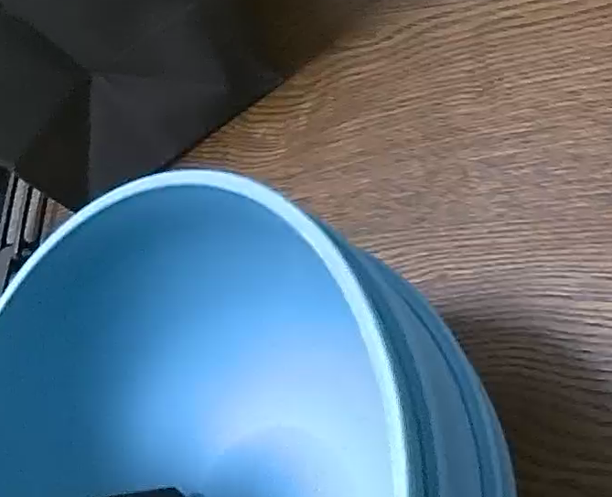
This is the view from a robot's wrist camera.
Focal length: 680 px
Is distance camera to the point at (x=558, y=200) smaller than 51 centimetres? yes
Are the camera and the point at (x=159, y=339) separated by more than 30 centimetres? no
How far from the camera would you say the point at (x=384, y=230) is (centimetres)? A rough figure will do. 25 centimetres.
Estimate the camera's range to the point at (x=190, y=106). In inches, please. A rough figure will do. 13 inches or so.
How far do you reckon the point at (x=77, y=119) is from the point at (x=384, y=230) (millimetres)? My estimate is 163 millimetres.
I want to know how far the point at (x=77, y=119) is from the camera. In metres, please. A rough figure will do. 0.31 metres or so.
